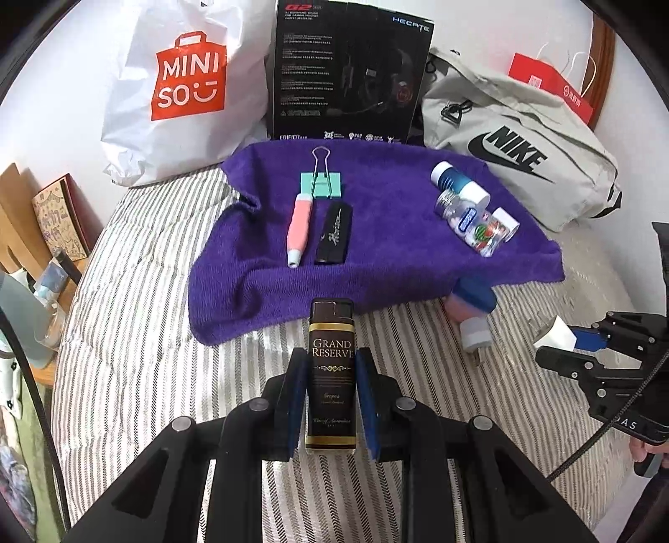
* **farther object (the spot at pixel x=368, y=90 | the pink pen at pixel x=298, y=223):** spot at pixel x=368, y=90
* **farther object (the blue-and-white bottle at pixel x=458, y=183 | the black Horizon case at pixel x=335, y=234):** blue-and-white bottle
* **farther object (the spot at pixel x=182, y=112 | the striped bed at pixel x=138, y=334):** spot at pixel x=182, y=112
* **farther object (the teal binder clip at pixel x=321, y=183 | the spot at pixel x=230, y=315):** teal binder clip at pixel x=321, y=183
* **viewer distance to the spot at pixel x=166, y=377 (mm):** 143
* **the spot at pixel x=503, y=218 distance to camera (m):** 0.238
